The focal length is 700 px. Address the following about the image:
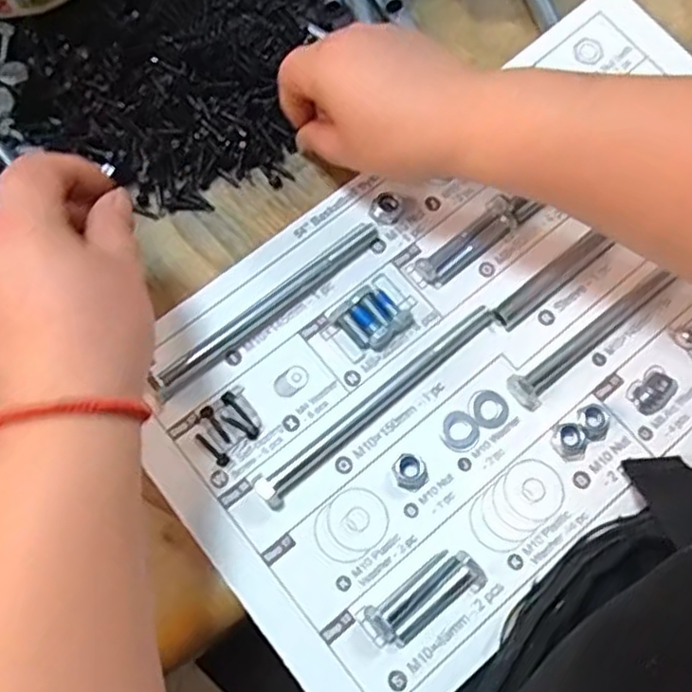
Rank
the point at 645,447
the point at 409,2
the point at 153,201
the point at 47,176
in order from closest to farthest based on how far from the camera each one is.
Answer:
the point at 47,176 → the point at 645,447 → the point at 153,201 → the point at 409,2

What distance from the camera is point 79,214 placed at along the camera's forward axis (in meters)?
0.324

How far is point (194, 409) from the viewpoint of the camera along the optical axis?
14.44 inches

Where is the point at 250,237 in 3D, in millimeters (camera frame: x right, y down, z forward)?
(-55, -63, 405)

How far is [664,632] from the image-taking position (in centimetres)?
22.2

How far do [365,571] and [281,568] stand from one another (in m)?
0.041

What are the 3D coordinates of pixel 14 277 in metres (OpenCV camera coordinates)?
(-0.123, -0.025, 0.260)

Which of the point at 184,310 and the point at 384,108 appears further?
the point at 184,310

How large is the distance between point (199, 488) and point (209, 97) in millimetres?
217

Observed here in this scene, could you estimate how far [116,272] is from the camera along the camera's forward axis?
28.6 centimetres

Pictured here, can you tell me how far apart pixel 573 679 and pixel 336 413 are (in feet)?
0.583

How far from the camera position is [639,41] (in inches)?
16.73

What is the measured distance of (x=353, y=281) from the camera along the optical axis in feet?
1.285

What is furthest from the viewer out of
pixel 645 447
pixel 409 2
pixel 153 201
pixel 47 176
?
pixel 409 2

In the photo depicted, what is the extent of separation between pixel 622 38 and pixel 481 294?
18.6 centimetres

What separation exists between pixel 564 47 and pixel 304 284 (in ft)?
0.715

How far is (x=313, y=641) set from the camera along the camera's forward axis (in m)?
0.333

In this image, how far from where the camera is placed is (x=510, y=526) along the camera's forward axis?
0.354 m

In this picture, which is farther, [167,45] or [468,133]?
[167,45]

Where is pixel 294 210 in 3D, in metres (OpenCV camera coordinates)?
(-0.030, -0.079, 0.409)

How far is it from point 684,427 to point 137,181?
0.332 meters

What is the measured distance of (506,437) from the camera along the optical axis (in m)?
0.367

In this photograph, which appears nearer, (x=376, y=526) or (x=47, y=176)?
(x=47, y=176)
